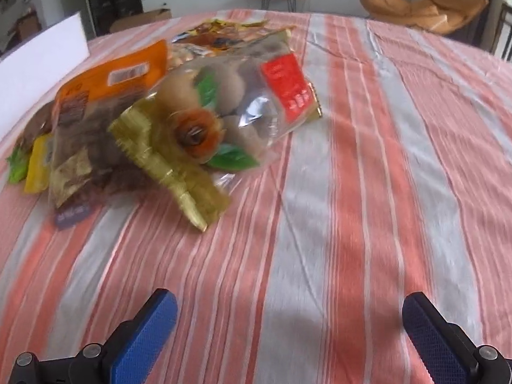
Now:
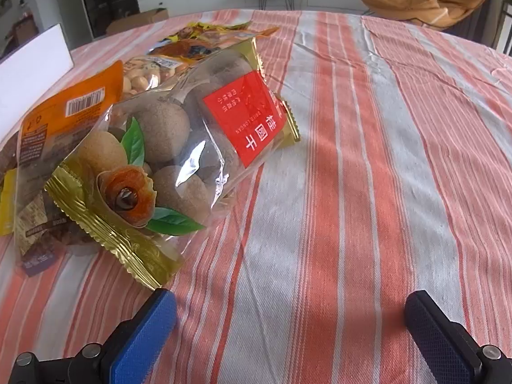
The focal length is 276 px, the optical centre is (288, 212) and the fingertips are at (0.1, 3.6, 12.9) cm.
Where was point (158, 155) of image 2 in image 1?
[222, 105]
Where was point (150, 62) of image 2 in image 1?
[182, 48]
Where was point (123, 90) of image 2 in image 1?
[167, 65]
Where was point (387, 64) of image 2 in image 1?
[391, 62]
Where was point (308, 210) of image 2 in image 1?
[333, 169]
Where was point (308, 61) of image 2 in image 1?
[321, 56]
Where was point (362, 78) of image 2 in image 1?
[370, 72]
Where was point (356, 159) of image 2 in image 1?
[370, 133]
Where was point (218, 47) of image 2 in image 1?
[242, 39]
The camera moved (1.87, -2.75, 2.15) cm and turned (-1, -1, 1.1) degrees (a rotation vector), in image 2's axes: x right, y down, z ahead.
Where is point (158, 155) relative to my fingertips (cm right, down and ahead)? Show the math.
Same point in image 1: (222, 105)
Lens distortion: too large to triangulate
Depth by eye ≈ 8.4 cm
Right of the camera ≈ -4.3 cm
Down from the camera ≈ -1.9 cm
Offset = (right, down, depth) - fingertips = (-4.3, -1.9, 8.4) - (0.1, 3.6, 12.9) = (-4.4, -5.5, -4.5) cm
Between the fingers? no
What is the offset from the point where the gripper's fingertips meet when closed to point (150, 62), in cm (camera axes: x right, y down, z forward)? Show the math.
Same point in image 1: (182, 48)
Lens distortion: too large to triangulate
Depth by eye ≈ 18.2 cm
Right of the camera ≈ -11.3 cm
Down from the camera ≈ -12.3 cm
Offset = (right, down, depth) - fingertips = (-11.3, -12.3, 18.2) - (0.1, 3.6, 12.9) = (-11.4, -15.9, 5.3) cm
Between the fingers? no
